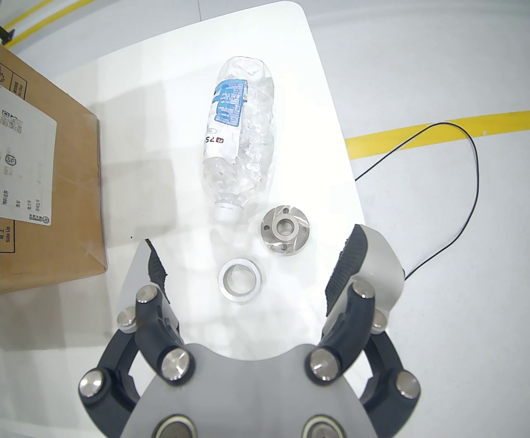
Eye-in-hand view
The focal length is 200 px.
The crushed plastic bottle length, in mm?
160 mm.
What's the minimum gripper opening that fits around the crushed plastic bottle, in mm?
74 mm.
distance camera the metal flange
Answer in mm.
240 mm.
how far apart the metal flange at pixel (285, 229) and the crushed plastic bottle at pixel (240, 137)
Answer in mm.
115 mm.
